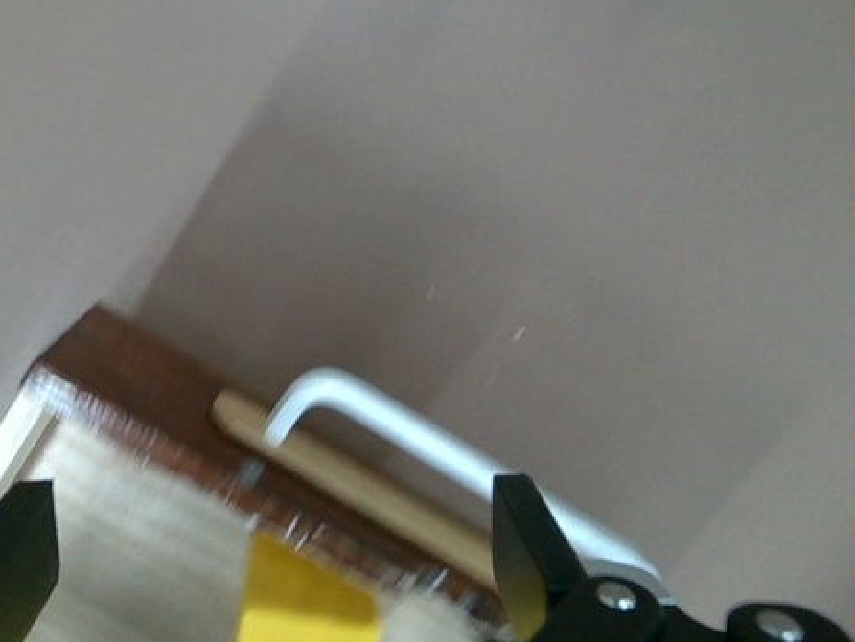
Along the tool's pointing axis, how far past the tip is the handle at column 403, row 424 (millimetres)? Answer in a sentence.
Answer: The along-axis distance from the fingertips to the handle at column 403, row 424 works out to 99 mm.
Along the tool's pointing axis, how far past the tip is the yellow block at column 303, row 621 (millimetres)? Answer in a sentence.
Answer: The along-axis distance from the fingertips to the yellow block at column 303, row 621 works out to 80 mm.
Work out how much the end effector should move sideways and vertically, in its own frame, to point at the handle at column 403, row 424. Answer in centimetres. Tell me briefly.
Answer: It's 4.1 cm right and 2.5 cm down.
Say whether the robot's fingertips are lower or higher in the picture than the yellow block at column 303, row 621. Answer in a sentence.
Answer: The robot's fingertips are higher in the picture.
